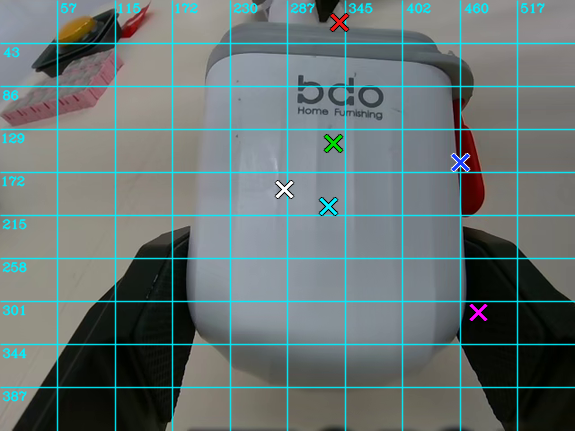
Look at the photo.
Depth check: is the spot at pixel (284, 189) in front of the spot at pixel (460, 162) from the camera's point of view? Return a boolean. true
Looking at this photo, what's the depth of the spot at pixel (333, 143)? about 7.5 centimeters
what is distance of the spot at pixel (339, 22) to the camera about 30.7 centimeters
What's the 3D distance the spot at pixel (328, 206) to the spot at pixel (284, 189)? about 0.9 centimeters
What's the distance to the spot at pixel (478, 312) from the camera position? about 7.6 centimeters
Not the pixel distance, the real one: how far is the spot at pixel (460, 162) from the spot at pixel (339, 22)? about 26.1 centimeters
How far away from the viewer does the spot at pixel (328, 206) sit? about 7.1 centimeters
